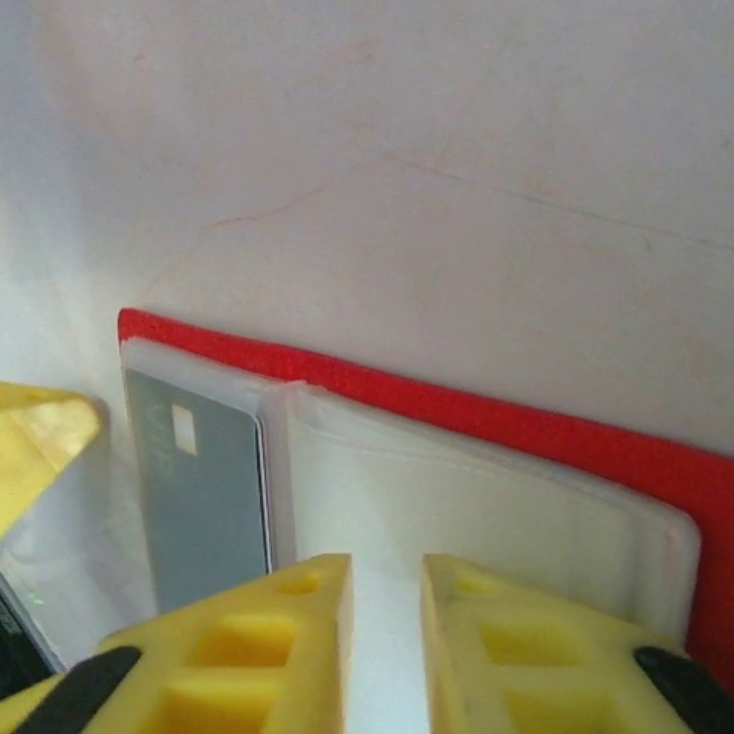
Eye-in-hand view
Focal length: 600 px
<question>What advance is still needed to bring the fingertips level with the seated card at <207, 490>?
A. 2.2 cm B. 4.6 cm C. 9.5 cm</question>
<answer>B.</answer>
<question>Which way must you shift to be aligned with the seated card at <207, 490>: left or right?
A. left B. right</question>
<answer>A.</answer>
